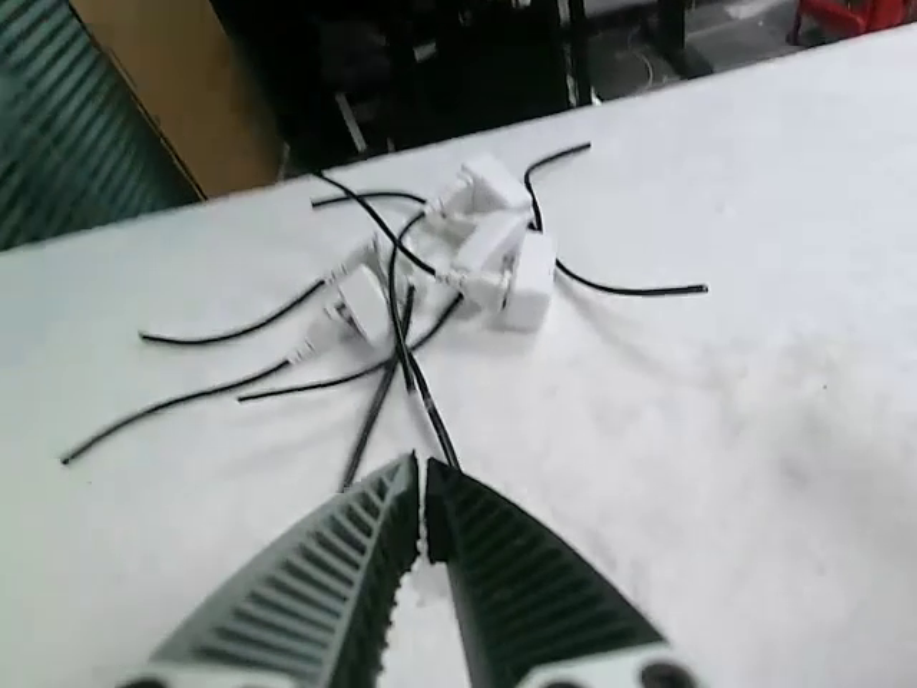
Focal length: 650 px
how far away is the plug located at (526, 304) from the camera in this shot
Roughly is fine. 32 centimetres.
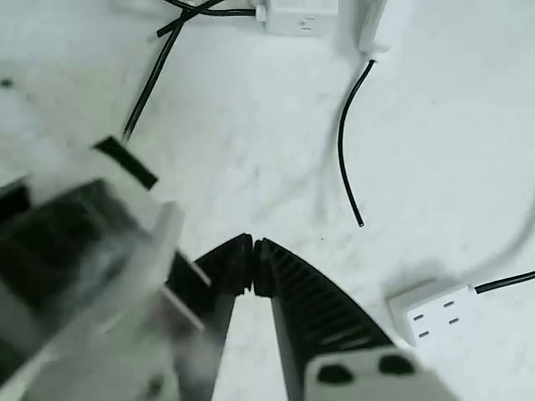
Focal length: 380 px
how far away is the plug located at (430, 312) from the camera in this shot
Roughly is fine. 26 centimetres.
